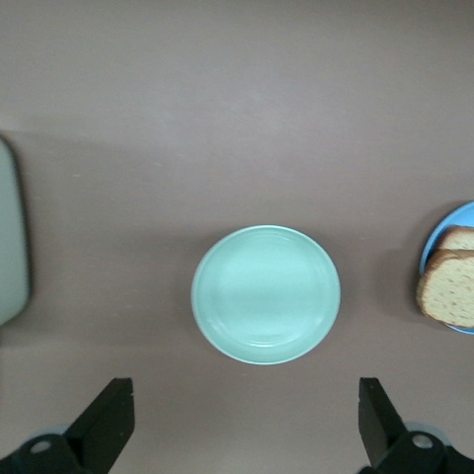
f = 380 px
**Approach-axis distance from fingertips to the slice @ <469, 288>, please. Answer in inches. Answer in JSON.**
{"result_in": 13.5}

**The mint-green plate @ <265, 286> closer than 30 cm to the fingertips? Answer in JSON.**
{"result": false}

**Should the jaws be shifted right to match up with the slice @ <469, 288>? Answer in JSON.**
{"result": true}

